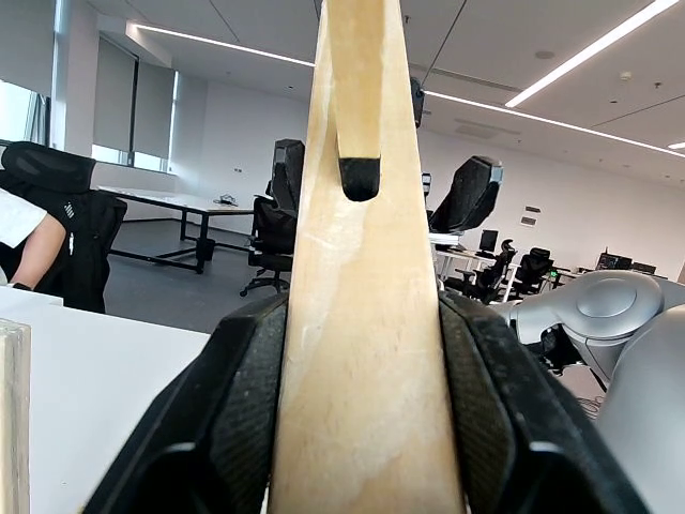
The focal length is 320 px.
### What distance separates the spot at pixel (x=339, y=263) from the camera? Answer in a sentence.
Its depth is about 3.4 inches.

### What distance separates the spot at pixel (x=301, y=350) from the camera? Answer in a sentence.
Its depth is about 3.0 inches.

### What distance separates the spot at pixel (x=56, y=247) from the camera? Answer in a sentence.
Its depth is about 36.7 inches.

